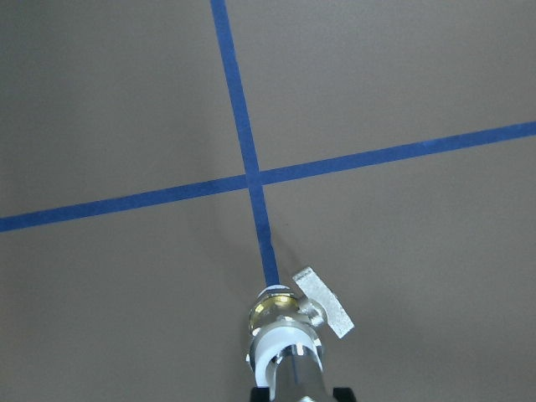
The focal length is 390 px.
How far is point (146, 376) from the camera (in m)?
0.282
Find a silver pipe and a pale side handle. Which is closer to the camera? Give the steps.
Silver pipe: pixel (295, 380), depth ≈ 15.2 cm
Pale side handle: pixel (323, 303), depth ≈ 22.6 cm
Comparison: 15.2 < 22.6
Closer to the camera: silver pipe
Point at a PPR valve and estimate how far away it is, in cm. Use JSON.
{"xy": [285, 316], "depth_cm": 20.7}
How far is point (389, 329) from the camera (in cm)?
28.2
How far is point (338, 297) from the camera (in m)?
0.280
